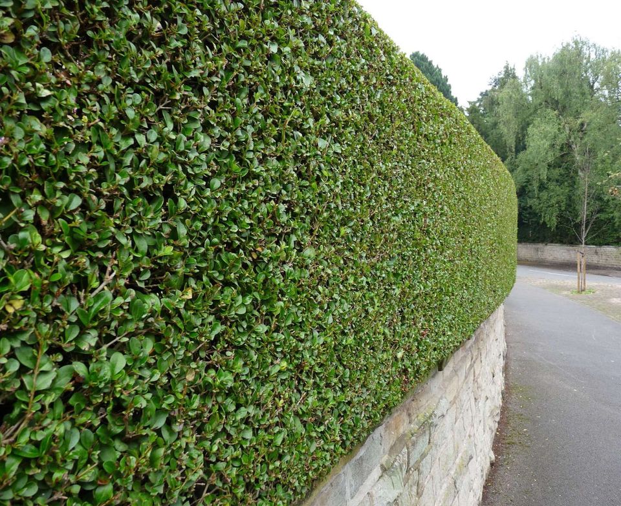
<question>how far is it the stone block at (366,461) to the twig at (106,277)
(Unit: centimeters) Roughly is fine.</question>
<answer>88 cm</answer>
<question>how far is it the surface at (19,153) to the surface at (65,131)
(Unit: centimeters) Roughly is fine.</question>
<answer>6 cm</answer>
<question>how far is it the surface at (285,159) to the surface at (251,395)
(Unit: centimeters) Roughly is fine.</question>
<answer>45 cm</answer>
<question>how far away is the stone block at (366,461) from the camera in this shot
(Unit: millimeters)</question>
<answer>1234 mm</answer>
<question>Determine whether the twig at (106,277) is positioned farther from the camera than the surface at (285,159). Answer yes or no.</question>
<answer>No</answer>
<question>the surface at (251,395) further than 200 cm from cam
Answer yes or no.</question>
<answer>No</answer>
